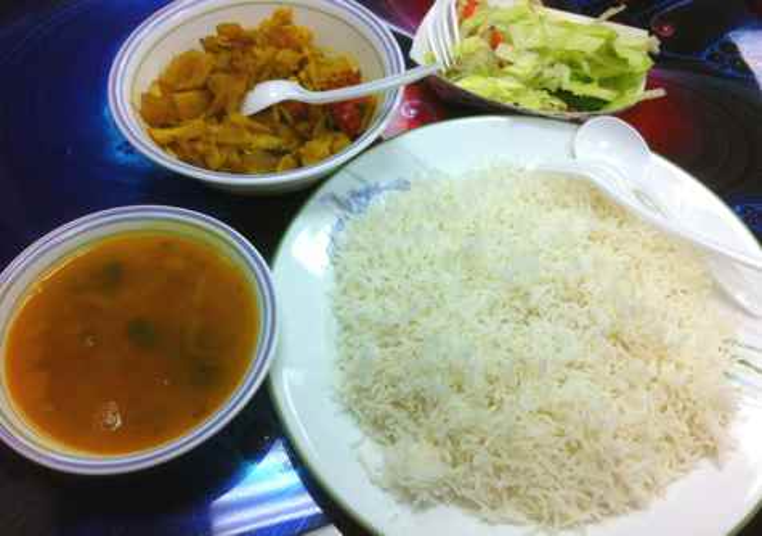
[request] How far would I have to move to get from the spoon on plate at pixel (339,95) to the yellow curry at pixel (223,87) in a straight line in inches?
[reply] Taking depth into account, the spoon on plate at pixel (339,95) and the yellow curry at pixel (223,87) are 2.6 in apart.
[request] Say the depth of the yellow curry at pixel (223,87). In inches, please.
[reply] The yellow curry at pixel (223,87) is at a depth of 18.7 in.
[request] Estimate the distance between the camera and the point at (467,53). In inches, please.
[reply] The point at (467,53) lies at roughly 22.9 in from the camera.
